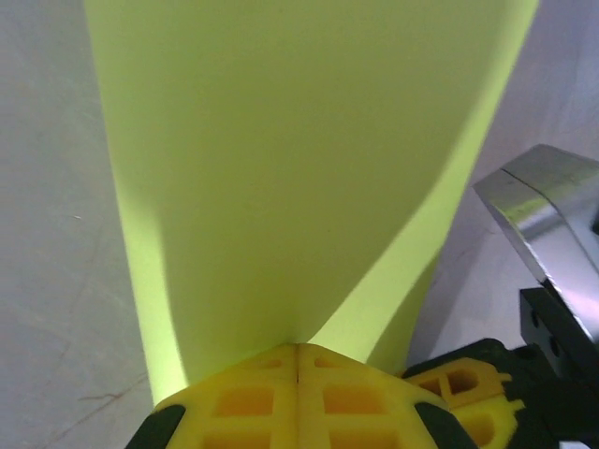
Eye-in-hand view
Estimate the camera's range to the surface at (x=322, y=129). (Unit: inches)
The depth is 3.4 in.
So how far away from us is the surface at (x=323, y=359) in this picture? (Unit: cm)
The depth is 8.1 cm.
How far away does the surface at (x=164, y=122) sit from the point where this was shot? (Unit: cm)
Looks like 6.8 cm.
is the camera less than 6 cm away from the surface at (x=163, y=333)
No
